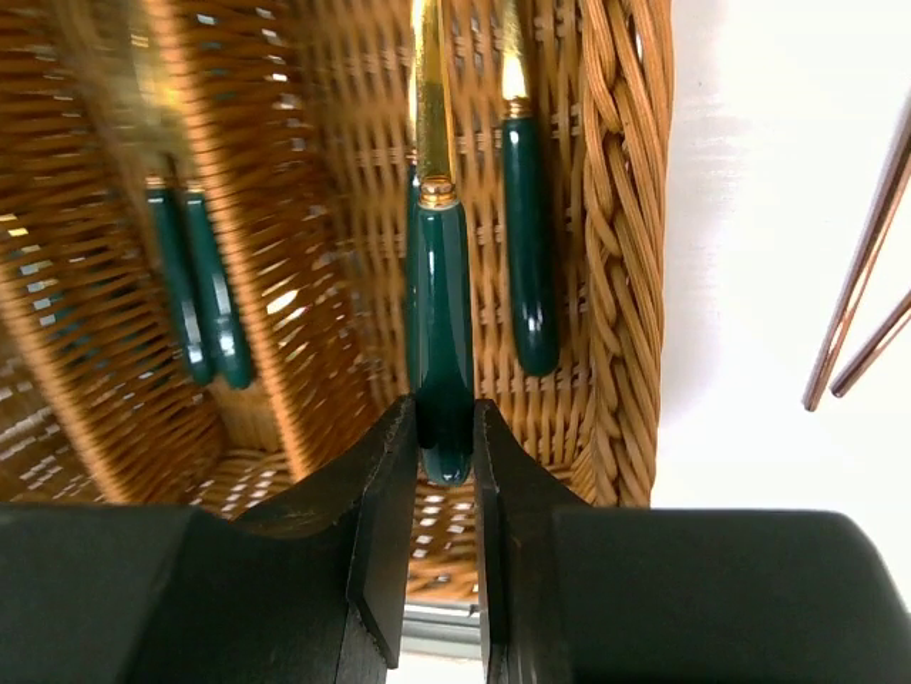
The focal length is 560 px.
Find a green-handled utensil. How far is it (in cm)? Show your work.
Pixel: (444, 388)
Edge pixels: (409, 243), (466, 241)
Size in the image = √((466 − 409)² + (243 − 241)²) = 57 px
Real size ≈ 1.2 cm
Depth = focal length × real size ÷ size in the image = 560 × 1.2 ÷ 57 = 11.8 cm
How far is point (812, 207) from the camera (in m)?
0.165
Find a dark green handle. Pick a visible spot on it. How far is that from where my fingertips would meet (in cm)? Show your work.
Where the fingertips would meet: at (446, 409), depth ≈ 14.9 cm
Dark green handle: at (530, 241), depth ≈ 16.8 cm
Forward = object depth − fingertip depth = 16.8 − 14.9 = 1.9 cm
Right of the fingertips ≈ 2.4 cm
Down from the fingertips ≈ -4.8 cm
Straight-line distance = √(forward² + right² + down²) = √(1.9² + 2.4² + (-4.8)²) = 5.7 cm
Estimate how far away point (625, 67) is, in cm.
10.4
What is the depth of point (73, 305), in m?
0.190
